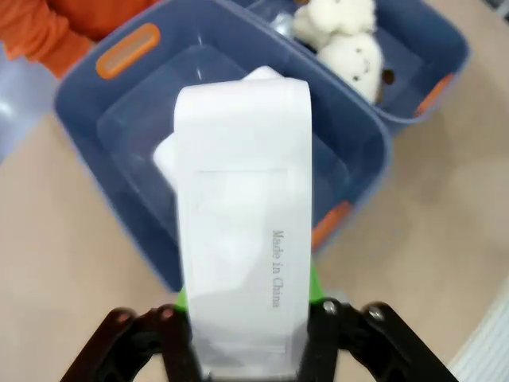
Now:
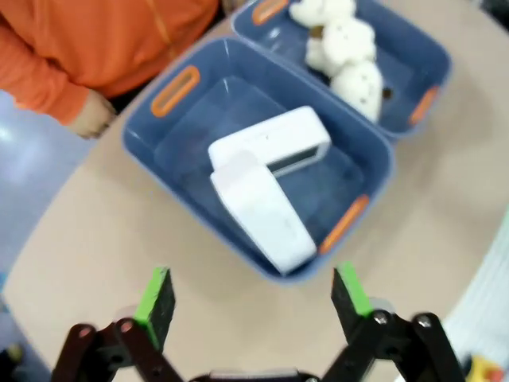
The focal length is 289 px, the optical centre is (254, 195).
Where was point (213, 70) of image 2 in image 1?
[179, 33]
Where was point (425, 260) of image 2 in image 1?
[420, 293]
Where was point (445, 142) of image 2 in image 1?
[456, 148]
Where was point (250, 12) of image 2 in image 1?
out of view
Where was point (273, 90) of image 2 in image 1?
[246, 59]
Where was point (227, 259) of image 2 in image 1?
hidden
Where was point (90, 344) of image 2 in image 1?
on the gripper
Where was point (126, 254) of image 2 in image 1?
[54, 239]
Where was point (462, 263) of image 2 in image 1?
[464, 300]
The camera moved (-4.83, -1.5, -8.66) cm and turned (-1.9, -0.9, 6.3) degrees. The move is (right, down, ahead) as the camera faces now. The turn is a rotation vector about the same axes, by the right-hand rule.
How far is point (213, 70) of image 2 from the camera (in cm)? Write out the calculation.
Same point in image 1: (179, 33)
Lens distortion: too large to triangulate
Depth by eye ≈ 37.9 cm
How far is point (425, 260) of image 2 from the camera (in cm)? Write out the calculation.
Same point in image 1: (420, 293)
Lens distortion: too large to triangulate
Depth by eye ≈ 35.7 cm
